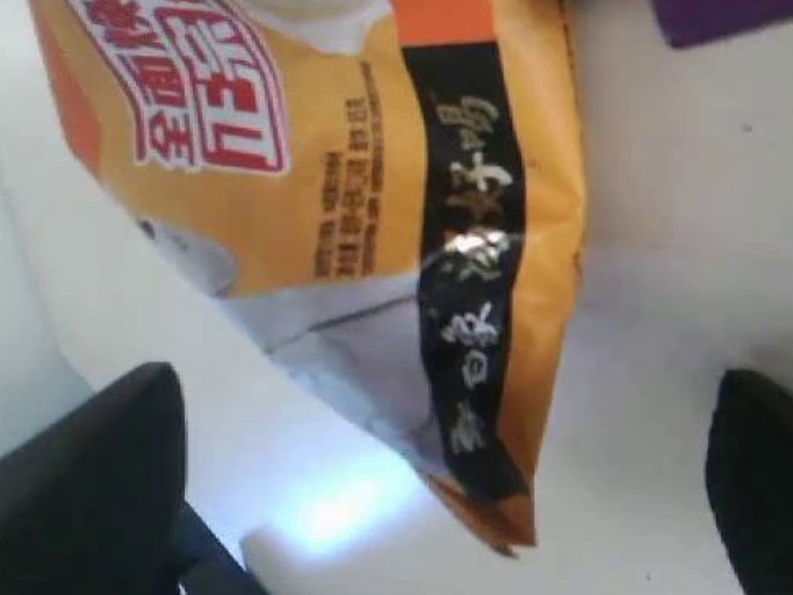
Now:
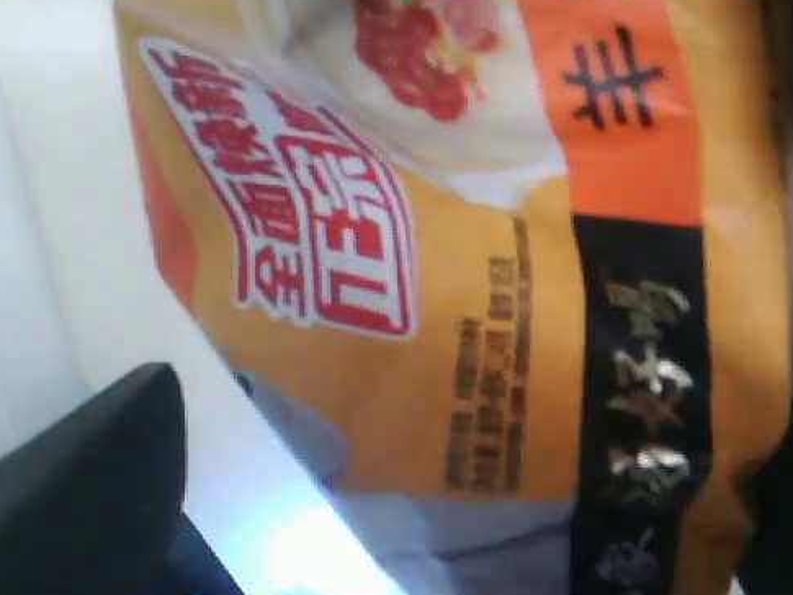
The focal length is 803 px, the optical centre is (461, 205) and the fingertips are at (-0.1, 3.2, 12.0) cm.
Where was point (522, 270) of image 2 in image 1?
[372, 108]
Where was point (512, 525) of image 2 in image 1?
[370, 298]
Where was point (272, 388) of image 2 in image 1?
[170, 227]
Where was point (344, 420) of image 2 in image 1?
[230, 242]
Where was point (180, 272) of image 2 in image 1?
[87, 145]
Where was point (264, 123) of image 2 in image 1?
out of view
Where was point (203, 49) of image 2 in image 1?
out of view
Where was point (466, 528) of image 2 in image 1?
[333, 305]
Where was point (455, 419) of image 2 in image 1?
[322, 227]
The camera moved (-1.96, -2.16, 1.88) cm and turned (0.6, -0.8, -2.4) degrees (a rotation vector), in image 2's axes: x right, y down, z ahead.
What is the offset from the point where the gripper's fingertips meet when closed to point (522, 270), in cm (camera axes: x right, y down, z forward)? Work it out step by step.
In image 1: (372, 108)
Lens distortion: small
With the camera's turn undone = (372, 108) rotated by (-0.6, 0.8, 2.4) degrees = (387, 113)
Disparity in y = 113 - 270 = -157 px
Pixels from centre = 113 - 205 = -92 px
Depth = (focal length * move down - pixels from centre * move ahead) / disparity = (803 * (-2.16) - (-92) * 1.88) / (-157) = (-1734.48 - (-172.96)) / (-157) = -1561.52 / (-157) = 9.9 cm
Right of the camera = (x - centre x) * depth / focal length = (522 - 461) * 9.9 / 803 = 0.8 cm
Down from the camera = (y - centre y) * depth / focal length = (270 - 205) * 9.9 / 803 = 0.8 cm
From the fingertips = (right, down, depth) - fingertips = (0.8, 0.8, 9.9) - (-0.1, 3.2, 12.0) = (0.9, -2.4, -2.1) cm
Is that point where the fingertips would close? no
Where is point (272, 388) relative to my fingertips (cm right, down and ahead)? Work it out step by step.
In image 1: (170, 227)
Lens distortion: small
With the camera's turn undone = (170, 227) rotated by (-0.6, 0.8, 2.4) degrees = (182, 223)
Disparity in y = 223 - 388 = -165 px
Pixels from centre = 223 - 205 = 18 px
Depth = (focal length * move down - pixels from centre * move ahead) / disparity = (803 * (-2.16) - 18 * 1.88) / (-165) = (-1734.48 - 33.84) / (-165) = -1768.32 / (-165) = 10.7 cm
Right of the camera = (x - centre x) * depth / focal length = (272 - 461) * 10.7 / 803 = -2.5 cm
Down from the camera = (y - centre y) * depth / focal length = (388 - 205) * 10.7 / 803 = 2.4 cm
From the fingertips = (right, down, depth) - fingertips = (-2.5, 2.4, 10.7) - (-0.1, 3.2, 12.0) = (-2.4, -0.8, -1.3) cm
Is that point where the fingertips would close? maybe
